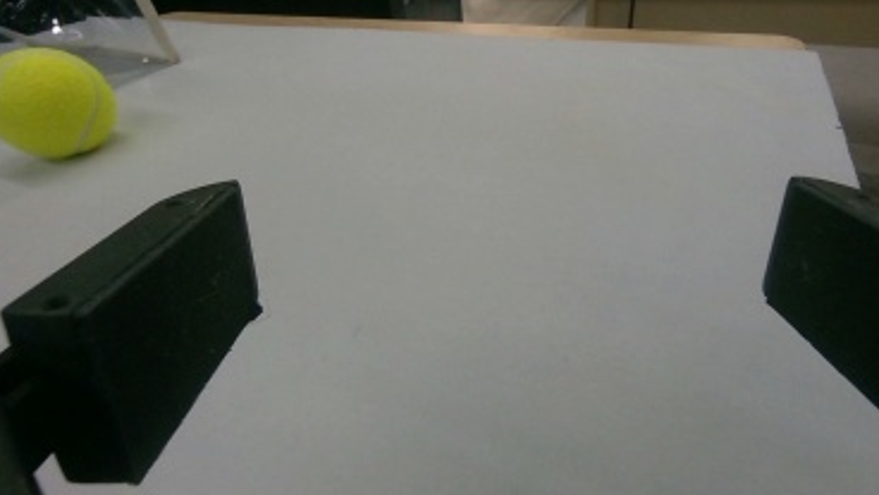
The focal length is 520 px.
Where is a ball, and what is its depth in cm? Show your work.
Location: (46, 101)
Edges: (46, 49), (46, 159)
Apparent size = 159 − 49 = 110 px
Physical size ≈ 6.6 cm
Distance = focal length × physical size ÷ apparent size = 520 × 6.6 ÷ 110 = 31.2 cm
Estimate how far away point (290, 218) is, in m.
0.257
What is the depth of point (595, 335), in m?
0.187
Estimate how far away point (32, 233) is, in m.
0.264
